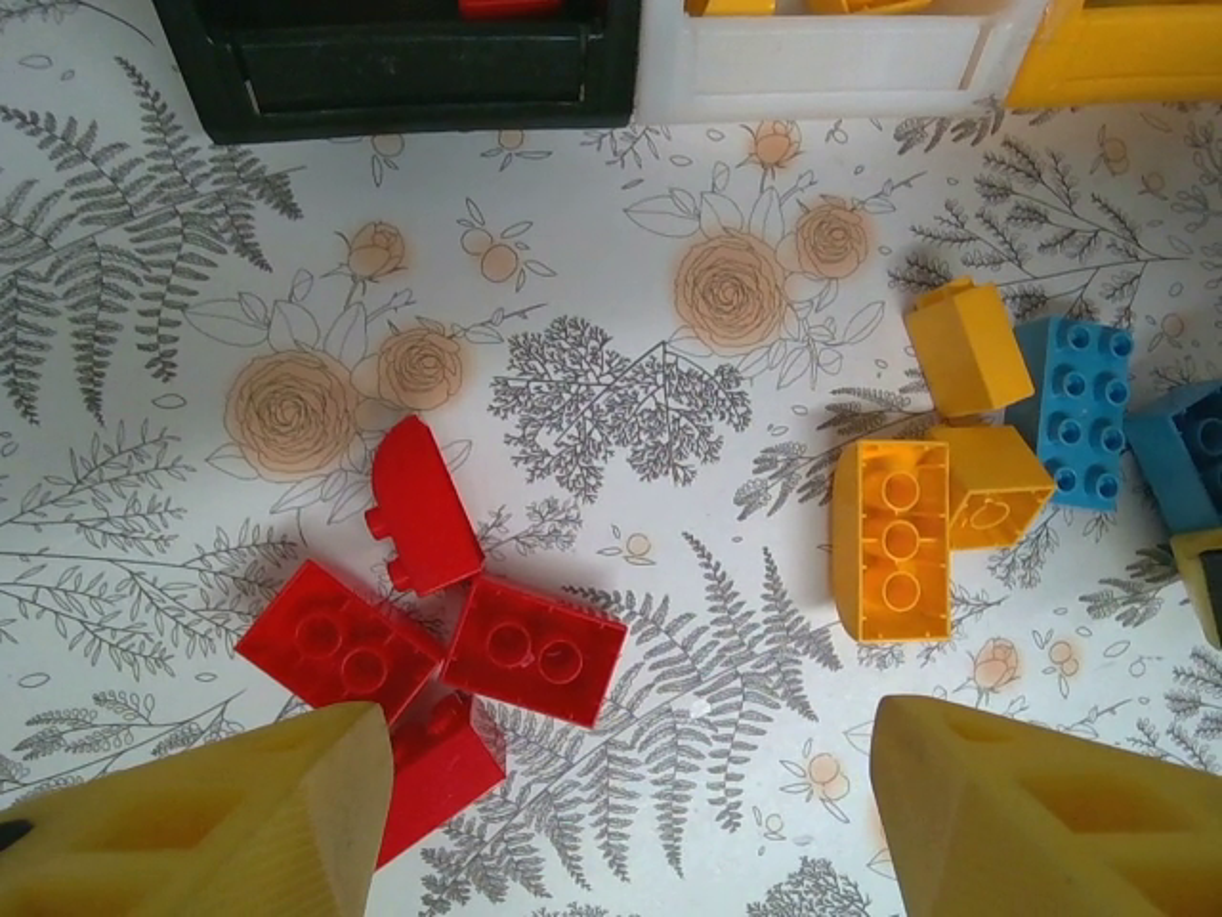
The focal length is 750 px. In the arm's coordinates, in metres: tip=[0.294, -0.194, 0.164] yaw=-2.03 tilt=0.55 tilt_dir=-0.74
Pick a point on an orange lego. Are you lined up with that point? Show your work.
Orange lego: at (892, 541)
Spot straight below the gripper: (556, 611)
Error right in the image ≈ 0.108 m
Error up in the image ≈ 0.018 m
Image right, in the arm's axes = (cos(yaw), sin(yaw)) = (cos(-2.03), sin(-2.03)) = (-0.443, -0.896)
Image up, in the arm's axes = (-sin(yaw), cos(yaw)) = (0.896, -0.443)
Move = error right * image right + error up * image up = 0.108 * (-0.443, -0.896) + 0.018 * (0.896, -0.443) = (-0.032, -0.105) m
New position = tip + move = (0.294, -0.194) + (-0.032, -0.105) = (0.262, -0.299) m
Length of the move = sqrt((-0.032)^2 + (-0.105)^2) = 0.110 m
Lined up (within 0.02 m)? 0.110 >= 0.02, so no
